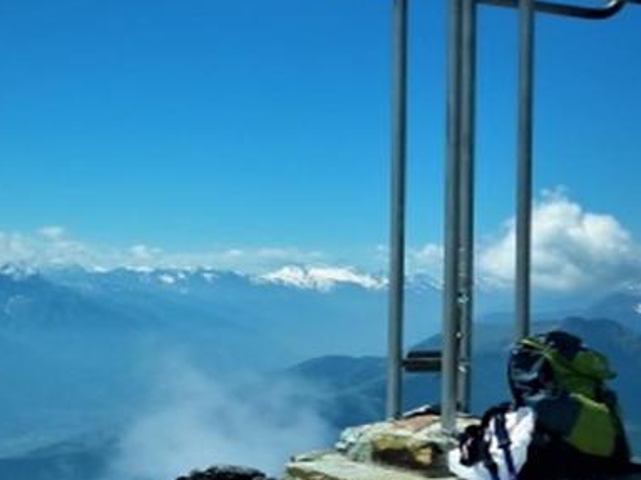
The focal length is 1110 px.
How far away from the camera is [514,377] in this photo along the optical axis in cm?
853

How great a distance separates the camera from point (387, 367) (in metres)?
9.39

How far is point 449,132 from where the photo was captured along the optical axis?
8.59 meters

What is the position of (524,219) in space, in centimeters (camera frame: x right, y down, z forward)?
(160, -16, 879)

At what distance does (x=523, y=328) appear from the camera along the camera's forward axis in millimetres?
9124

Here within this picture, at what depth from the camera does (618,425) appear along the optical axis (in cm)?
859

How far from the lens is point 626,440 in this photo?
875 cm

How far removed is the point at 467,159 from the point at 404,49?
1.16 meters

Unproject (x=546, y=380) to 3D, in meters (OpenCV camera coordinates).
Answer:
(1.69, 1.05, 8.37)

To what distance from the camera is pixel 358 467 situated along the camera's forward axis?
337 inches

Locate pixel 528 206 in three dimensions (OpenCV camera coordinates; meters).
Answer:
(1.62, -0.26, 8.79)

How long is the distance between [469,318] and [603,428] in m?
1.32

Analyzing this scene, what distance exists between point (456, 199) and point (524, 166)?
0.64 meters

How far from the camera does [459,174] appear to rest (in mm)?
8663

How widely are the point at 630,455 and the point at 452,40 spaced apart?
3.54 meters

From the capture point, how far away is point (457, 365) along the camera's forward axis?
8.87m
